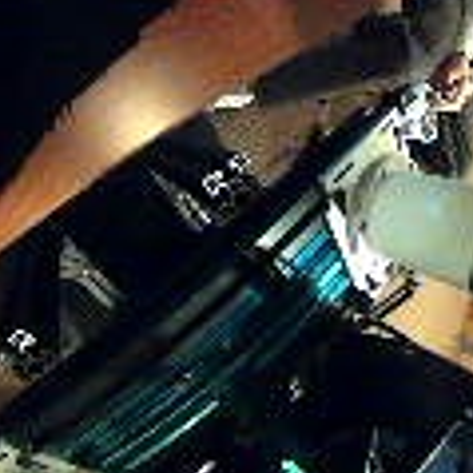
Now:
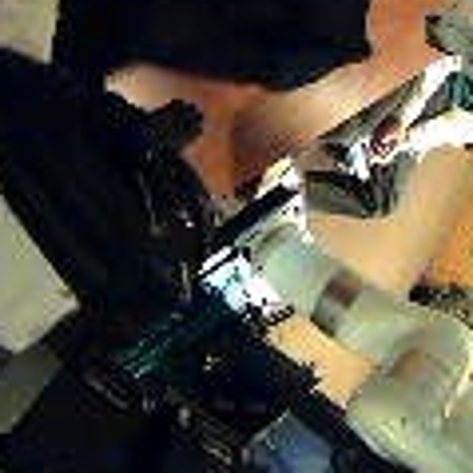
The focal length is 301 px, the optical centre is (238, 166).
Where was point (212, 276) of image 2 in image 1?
[291, 246]
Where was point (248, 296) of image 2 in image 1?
[347, 276]
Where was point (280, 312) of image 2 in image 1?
[396, 291]
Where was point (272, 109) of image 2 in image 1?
out of view
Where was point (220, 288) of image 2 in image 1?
[305, 267]
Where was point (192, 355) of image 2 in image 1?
[274, 381]
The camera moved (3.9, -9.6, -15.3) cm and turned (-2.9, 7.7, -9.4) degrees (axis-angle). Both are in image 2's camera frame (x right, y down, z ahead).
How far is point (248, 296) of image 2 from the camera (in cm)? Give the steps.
Same point in image 1: (347, 276)
Lens distortion: too large to triangulate
Depth by eye ≈ 47.0 cm
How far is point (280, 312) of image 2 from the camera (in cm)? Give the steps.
Same point in image 1: (396, 291)
Lens distortion: too large to triangulate
Depth by eye ≈ 52.4 cm
